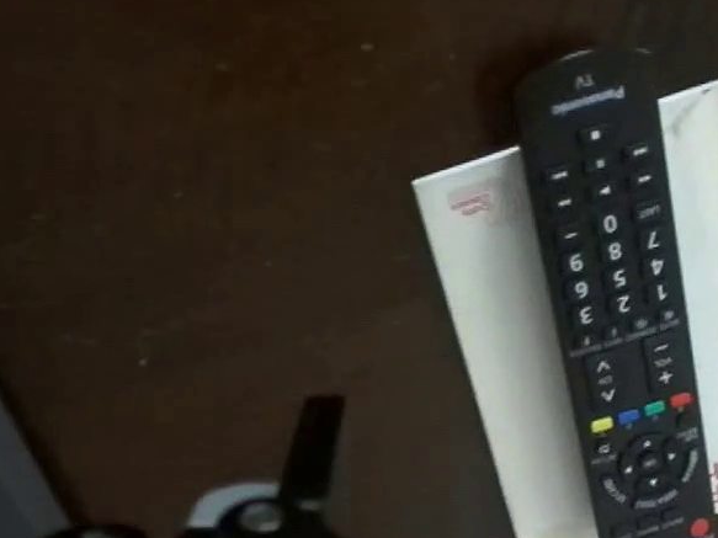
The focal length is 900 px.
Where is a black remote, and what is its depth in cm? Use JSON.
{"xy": [583, 100], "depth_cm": 30.0}
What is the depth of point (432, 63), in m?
0.32
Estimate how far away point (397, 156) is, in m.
0.33
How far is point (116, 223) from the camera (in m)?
0.32
